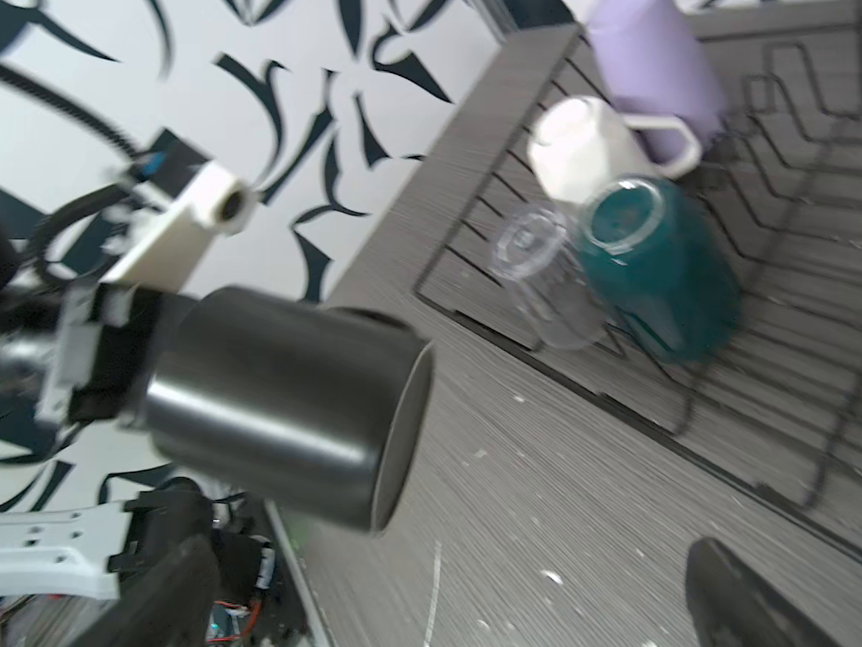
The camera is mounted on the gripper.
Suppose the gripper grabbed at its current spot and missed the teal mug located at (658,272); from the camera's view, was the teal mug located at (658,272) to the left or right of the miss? right
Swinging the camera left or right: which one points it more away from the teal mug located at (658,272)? left
